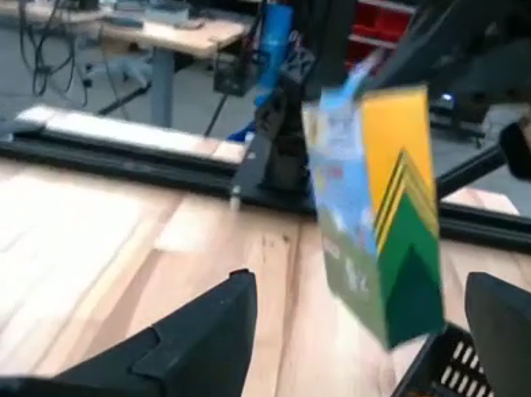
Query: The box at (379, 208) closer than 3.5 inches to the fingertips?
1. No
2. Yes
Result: 2. Yes
